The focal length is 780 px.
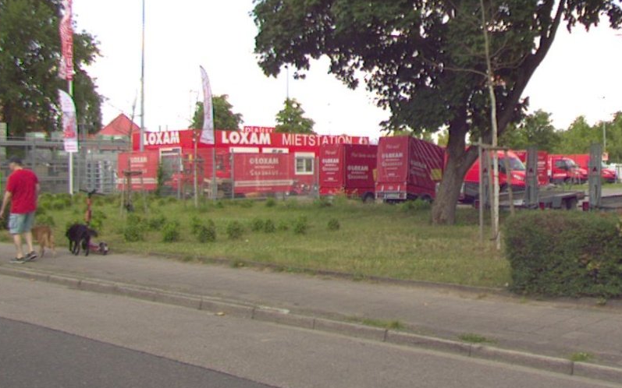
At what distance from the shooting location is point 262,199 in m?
35.4

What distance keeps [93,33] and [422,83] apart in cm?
5471

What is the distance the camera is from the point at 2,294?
38.1 ft

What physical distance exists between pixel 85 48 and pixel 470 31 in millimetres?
54049

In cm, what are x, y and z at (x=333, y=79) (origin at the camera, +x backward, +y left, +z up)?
(-2157, -67, 308)

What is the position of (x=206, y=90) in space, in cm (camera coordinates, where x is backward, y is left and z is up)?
(-3289, 423, 419)

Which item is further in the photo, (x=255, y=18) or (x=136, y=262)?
(x=255, y=18)

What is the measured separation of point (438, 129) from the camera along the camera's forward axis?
18.6m

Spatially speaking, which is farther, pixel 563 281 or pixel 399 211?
pixel 399 211

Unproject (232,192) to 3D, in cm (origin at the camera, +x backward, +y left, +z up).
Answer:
(-3414, 324, 8)

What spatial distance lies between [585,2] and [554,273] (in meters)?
14.4

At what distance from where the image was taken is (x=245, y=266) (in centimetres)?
1266

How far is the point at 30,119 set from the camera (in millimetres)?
63370

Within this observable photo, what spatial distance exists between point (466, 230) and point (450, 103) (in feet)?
9.77

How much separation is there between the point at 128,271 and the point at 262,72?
29.0 ft

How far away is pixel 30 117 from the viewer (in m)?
63.5

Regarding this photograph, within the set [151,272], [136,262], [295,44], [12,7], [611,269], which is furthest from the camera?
[12,7]

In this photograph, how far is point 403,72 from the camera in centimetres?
2142

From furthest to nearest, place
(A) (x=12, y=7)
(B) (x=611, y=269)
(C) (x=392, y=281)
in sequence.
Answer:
(A) (x=12, y=7), (C) (x=392, y=281), (B) (x=611, y=269)

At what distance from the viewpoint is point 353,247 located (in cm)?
1558

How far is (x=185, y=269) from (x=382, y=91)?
35.5ft

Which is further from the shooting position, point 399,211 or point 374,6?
point 399,211

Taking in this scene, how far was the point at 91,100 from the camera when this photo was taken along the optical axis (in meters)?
65.7
